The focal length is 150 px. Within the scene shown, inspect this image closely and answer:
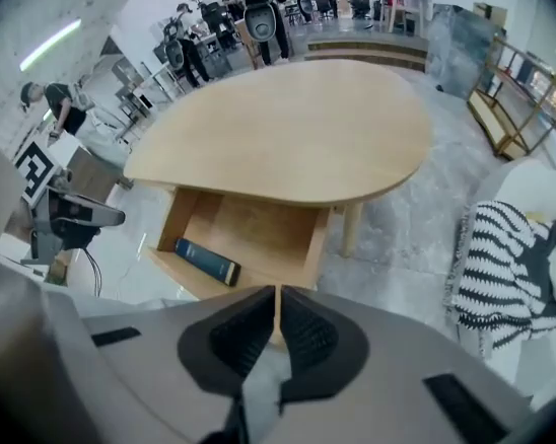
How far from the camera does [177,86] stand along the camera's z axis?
2.346 m

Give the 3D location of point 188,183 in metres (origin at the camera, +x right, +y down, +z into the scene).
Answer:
(-0.157, -0.065, 0.240)

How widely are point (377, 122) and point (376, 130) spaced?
2.2 centimetres

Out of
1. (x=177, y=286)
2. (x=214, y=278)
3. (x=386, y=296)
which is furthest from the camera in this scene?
(x=177, y=286)

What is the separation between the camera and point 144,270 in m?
0.811

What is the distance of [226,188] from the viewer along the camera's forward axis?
20.7cm

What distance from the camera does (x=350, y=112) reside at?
0.659 feet

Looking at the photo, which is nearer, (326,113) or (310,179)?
(310,179)

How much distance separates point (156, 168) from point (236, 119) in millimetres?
237

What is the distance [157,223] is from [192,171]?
3.190 feet

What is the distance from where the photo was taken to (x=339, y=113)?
0.676 feet

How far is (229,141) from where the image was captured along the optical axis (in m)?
0.252

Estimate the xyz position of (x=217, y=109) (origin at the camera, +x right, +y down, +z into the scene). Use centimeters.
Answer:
(-16.2, -29.8, 33.5)

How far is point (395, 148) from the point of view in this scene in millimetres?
158

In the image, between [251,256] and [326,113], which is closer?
[326,113]

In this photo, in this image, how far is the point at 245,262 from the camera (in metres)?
0.288

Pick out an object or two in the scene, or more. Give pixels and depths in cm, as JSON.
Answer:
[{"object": "drawer", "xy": [245, 224], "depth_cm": 30.9}]

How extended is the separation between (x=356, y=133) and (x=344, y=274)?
478 millimetres
